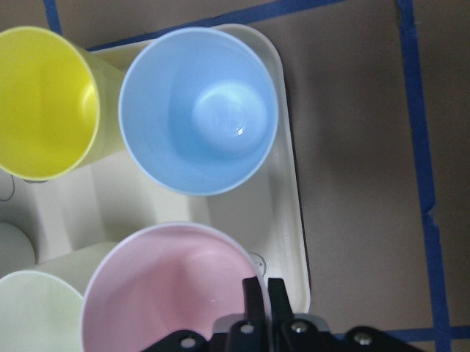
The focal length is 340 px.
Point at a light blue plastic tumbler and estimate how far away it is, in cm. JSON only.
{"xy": [199, 111], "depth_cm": 23.5}
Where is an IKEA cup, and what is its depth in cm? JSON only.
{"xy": [170, 301], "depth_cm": 20.7}
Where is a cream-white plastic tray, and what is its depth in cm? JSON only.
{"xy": [293, 219], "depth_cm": 23.8}
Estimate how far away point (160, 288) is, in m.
0.20
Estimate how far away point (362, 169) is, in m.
0.23
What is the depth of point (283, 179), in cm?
23.6
